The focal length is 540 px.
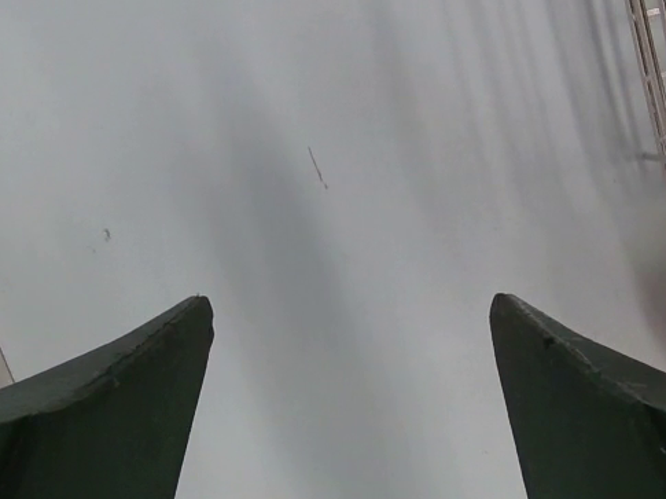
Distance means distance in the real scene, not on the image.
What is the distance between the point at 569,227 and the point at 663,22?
10.6 cm

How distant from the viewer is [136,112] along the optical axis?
31.7 cm

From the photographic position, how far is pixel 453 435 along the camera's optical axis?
30.2 centimetres

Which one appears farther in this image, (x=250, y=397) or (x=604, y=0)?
(x=250, y=397)

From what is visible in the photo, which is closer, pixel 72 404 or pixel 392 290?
pixel 72 404

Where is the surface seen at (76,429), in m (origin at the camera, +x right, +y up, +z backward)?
(-0.037, -0.026, -0.081)

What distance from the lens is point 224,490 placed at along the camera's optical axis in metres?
0.333

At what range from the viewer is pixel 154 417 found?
0.363 feet

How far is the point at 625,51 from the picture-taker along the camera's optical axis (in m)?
0.263

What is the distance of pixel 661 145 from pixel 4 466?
0.973 ft

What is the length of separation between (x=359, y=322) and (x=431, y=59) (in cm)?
14.8

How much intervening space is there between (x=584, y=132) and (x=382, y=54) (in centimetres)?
11.3

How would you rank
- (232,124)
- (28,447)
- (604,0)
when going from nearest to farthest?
(28,447) → (604,0) → (232,124)

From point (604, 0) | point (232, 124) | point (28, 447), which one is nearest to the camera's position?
point (28, 447)

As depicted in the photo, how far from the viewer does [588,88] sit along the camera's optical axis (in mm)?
268

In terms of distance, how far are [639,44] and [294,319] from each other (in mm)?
232

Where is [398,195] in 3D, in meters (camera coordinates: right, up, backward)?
(0.036, 0.030, -0.294)

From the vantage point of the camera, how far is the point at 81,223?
1.069ft

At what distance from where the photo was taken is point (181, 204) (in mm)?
321

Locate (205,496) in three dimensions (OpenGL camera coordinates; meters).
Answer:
(-0.078, -0.150, -0.334)

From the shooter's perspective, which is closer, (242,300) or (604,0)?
(604,0)

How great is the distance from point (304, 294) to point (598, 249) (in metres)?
0.161

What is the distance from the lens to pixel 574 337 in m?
0.108
